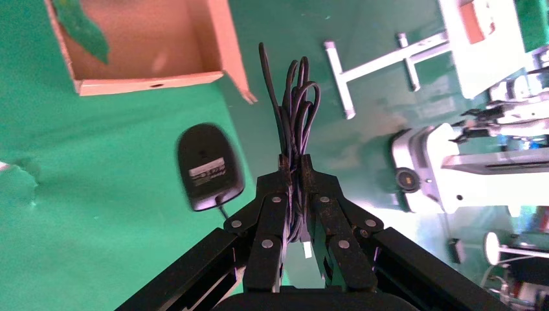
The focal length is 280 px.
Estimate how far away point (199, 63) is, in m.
0.410
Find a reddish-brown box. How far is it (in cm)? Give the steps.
Position in the image: (149, 39)
Edge pixels: (61, 51), (239, 51)
Apparent size = 239 - 61 = 178 px
Real size ≈ 22.1 cm
Distance from the camera = focal length · real size / apparent size = 280 · 22.1 / 178 = 34.8 cm
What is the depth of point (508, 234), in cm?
103.6
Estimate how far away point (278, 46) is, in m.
0.496
